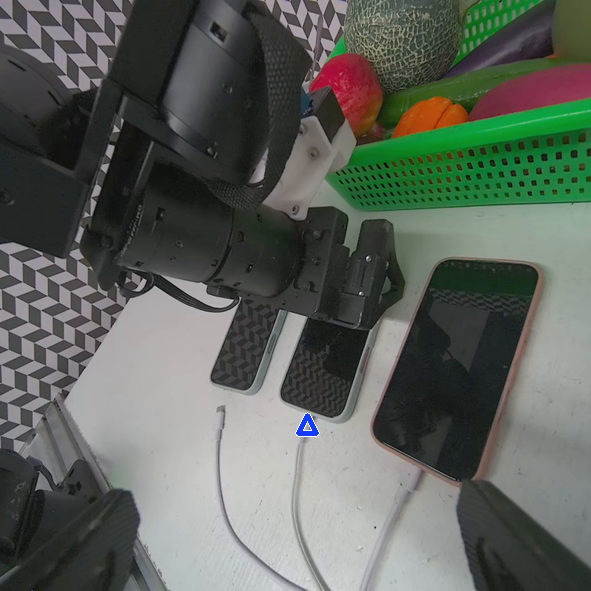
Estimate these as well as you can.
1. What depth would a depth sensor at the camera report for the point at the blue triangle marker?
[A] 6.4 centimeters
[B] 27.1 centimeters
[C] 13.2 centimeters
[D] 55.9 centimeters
B
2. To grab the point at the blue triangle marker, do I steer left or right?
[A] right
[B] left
A
